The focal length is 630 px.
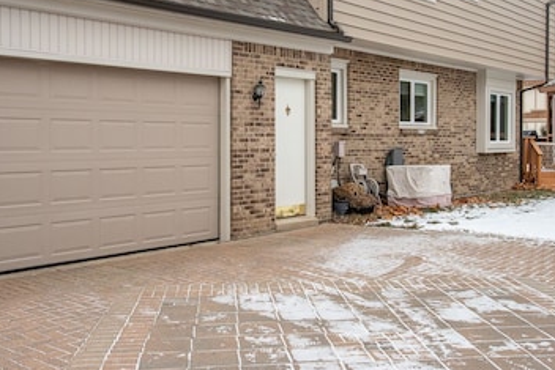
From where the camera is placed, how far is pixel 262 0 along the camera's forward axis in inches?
350

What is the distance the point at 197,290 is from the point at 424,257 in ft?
9.50

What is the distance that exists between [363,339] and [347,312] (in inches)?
26.5

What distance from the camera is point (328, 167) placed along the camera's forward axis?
10217mm

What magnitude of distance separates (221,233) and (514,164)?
1088 centimetres

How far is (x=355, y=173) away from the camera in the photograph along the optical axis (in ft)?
37.7

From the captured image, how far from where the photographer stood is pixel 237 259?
297 inches

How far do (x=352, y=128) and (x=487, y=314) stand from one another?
658 centimetres

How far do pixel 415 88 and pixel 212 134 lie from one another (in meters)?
6.15

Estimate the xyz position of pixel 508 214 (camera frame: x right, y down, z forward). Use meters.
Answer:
(4.28, 0.55, 11.44)

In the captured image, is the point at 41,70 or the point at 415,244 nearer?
the point at 41,70

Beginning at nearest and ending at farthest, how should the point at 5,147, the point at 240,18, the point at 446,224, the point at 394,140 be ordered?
the point at 5,147
the point at 240,18
the point at 446,224
the point at 394,140

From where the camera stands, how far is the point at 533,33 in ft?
51.3

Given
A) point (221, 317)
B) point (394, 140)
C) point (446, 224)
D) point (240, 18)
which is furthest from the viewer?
point (394, 140)

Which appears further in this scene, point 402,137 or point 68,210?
point 402,137

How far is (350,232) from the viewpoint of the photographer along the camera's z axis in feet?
31.0

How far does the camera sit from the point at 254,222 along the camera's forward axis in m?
9.04

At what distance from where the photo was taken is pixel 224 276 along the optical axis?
666 centimetres

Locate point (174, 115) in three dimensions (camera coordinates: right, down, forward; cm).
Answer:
(-132, -90, 809)

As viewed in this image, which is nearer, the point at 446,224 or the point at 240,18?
the point at 240,18

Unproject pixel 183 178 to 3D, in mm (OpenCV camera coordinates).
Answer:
(-1211, -92, 8249)

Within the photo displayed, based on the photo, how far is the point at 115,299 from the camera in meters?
5.80

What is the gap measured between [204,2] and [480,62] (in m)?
7.85
